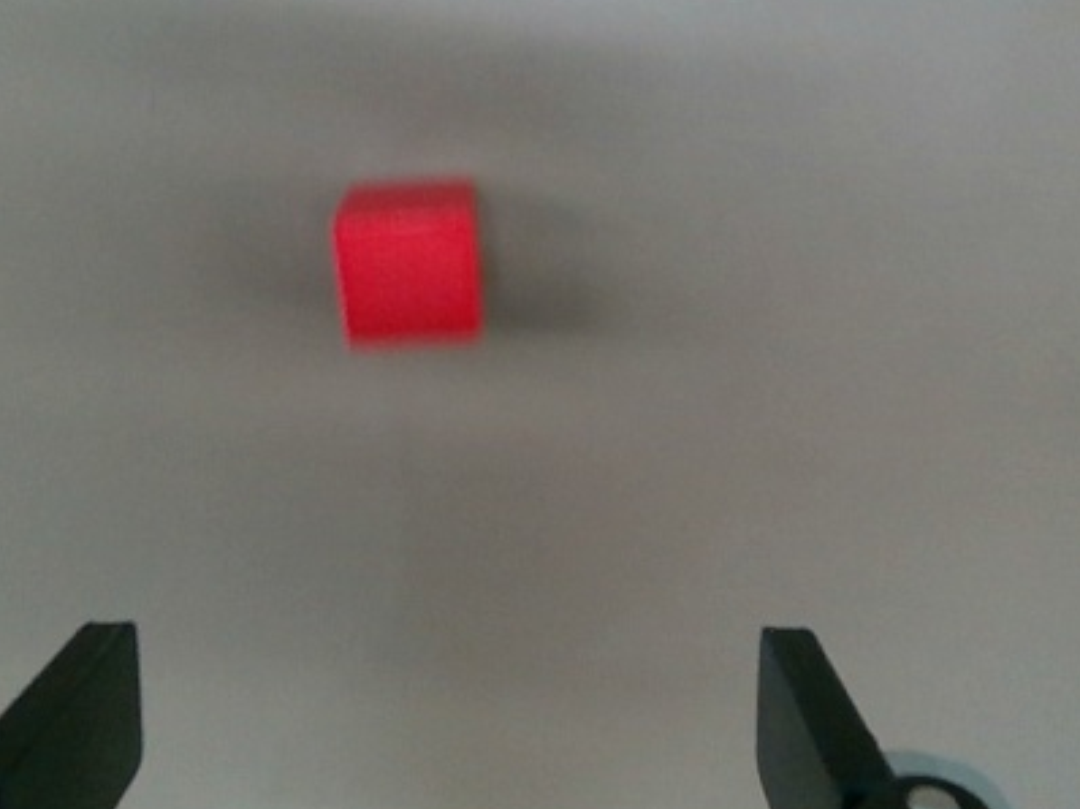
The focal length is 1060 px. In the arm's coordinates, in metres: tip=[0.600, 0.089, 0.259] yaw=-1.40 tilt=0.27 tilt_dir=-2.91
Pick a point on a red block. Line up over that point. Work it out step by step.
Red block: at (405, 234)
Where the gripper would land: (478, 189)
Gap right in the picture ≈ -0.026 m
Gap up in the picture ≈ -0.009 m
Picture right, in the arm's axes = (cos(yaw), sin(yaw)) = (cos(-1.40), sin(-1.40)) = (0.170, -0.985)
Picture up, in the arm's axes = (-sin(yaw), cos(yaw)) = (0.985, 0.170)
Move = gap right × picture right + gap up × picture up = -0.026 × (0.170, -0.985) + (-0.009) × (0.985, 0.170) = (-0.013, 0.024) m
Target = tip + move = (0.600, 0.089) + (-0.013, 0.024) = (0.587, 0.113) m
Distance to move = √((-0.013)² + 0.024²) = 0.027 m
Lined up before the move (within 0.02 m)? 0.027 ≥ 0.02, so no
